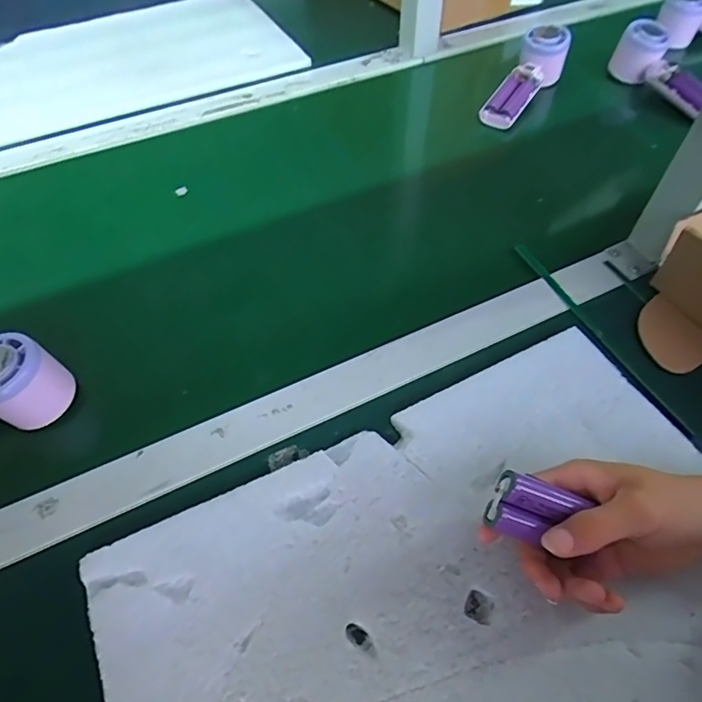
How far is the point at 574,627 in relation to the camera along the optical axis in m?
0.304

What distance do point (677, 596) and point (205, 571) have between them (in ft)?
0.938

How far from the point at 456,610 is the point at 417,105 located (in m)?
0.679

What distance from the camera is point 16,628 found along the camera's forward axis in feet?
1.004

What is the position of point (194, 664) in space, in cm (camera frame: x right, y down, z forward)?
(-8.9, 17.8, 29.3)

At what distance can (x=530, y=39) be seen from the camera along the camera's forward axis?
0.653 m

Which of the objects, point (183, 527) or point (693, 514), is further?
point (183, 527)

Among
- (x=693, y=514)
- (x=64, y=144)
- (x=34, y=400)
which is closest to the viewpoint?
(x=693, y=514)

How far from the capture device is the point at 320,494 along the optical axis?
35.0 cm

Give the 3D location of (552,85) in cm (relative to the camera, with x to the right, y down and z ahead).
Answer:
(25.8, -34.1, 65.9)

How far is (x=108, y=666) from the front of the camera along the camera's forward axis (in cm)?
29.3

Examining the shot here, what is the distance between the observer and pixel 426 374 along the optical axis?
42.4 cm

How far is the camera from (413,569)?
0.325 meters

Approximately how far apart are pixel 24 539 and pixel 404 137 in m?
0.713

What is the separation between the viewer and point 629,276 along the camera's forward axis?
0.476 meters

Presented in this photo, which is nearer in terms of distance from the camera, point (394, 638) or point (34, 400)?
point (394, 638)

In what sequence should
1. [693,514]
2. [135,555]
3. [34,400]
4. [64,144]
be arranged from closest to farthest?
[693,514] → [135,555] → [34,400] → [64,144]

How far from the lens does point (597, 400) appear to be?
39.1 cm

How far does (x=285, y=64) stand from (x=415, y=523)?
2.062ft

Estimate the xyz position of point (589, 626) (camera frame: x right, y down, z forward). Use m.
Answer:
(0.140, 0.162, 0.303)

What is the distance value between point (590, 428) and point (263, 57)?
638 mm

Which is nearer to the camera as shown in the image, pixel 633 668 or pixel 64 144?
pixel 633 668

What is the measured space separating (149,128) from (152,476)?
0.453 meters
